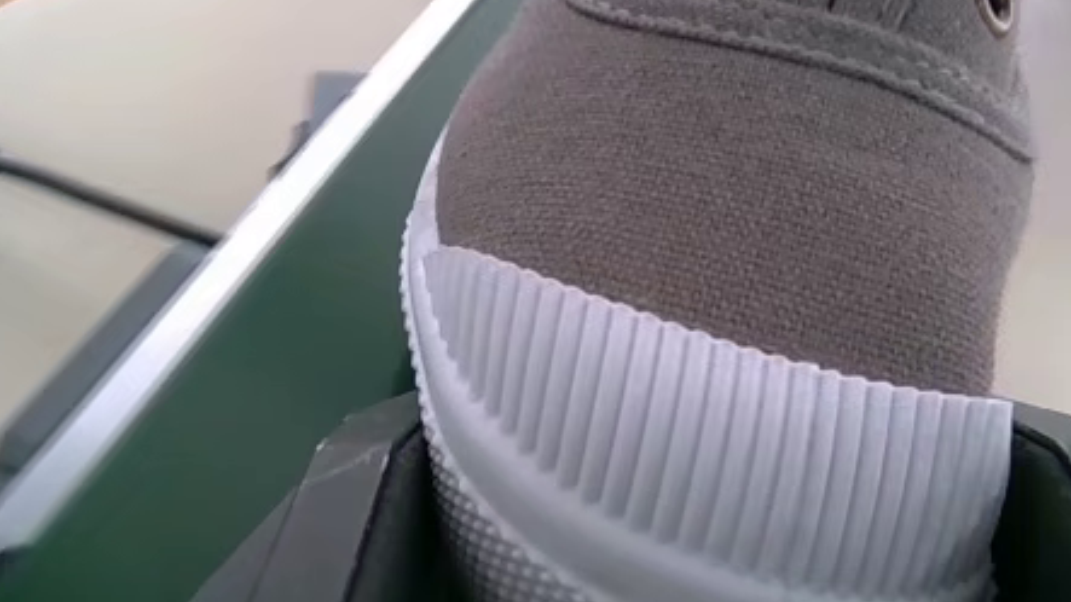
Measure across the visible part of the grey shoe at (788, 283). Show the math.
Physical size ≈ 5.5 cm
Edges: (404, 275), (1001, 288)
Apparent size = √((1001 - 404)² + (288 - 275)²) = 597 px
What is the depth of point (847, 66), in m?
0.083
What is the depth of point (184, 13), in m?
0.258
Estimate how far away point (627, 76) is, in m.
0.084
